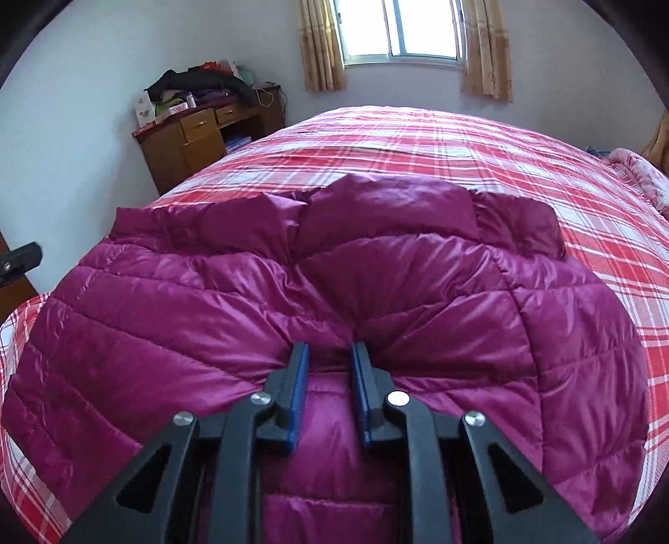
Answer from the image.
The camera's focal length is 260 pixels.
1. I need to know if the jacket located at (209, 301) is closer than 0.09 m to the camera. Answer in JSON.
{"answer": false}
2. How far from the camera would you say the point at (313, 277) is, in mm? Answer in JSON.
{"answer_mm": 146}
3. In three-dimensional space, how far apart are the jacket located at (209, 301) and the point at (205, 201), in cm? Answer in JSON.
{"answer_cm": 26.0}
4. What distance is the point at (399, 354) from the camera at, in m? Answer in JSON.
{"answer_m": 0.115}
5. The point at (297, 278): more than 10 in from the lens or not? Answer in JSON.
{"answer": false}
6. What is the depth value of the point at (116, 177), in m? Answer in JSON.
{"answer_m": 1.270}
